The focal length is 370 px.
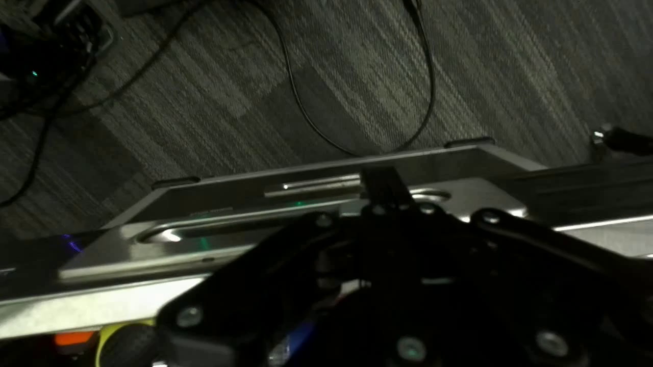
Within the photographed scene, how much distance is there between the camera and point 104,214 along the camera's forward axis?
1106mm

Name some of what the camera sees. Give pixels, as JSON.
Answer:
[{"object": "silver handle", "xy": [204, 230]}]

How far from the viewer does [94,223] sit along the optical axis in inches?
43.82

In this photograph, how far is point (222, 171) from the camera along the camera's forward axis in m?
1.077
